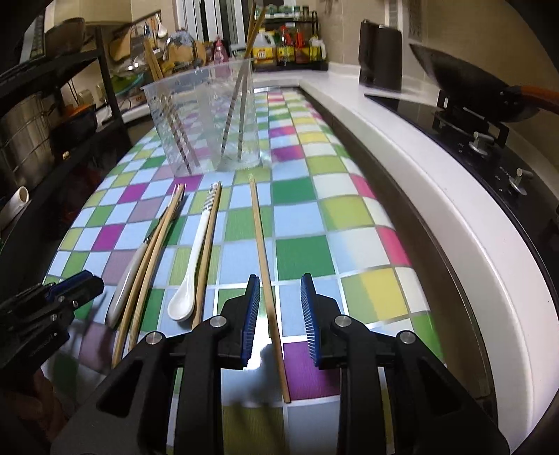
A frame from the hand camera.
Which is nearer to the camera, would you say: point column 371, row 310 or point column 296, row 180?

Closer: point column 371, row 310

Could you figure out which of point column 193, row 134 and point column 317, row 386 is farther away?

Point column 193, row 134 is more distant.

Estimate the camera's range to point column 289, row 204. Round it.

Its depth is about 24cm.

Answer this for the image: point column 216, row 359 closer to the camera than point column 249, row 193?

Yep

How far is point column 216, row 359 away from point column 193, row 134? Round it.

It comes to 28cm.

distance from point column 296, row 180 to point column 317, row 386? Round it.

I get 23cm.

